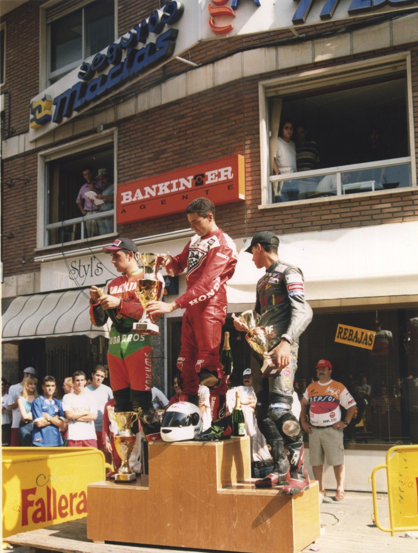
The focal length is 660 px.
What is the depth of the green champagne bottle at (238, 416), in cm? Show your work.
Endpoints: (237, 391), (239, 436)
Real span ≈ 39.9 cm
Apparent span = √((239 − 237)² + (436 − 391)²) = 45 px
Depth = focal length × real span / apparent span = 660 × 39.9 / 45 = 585.2 cm
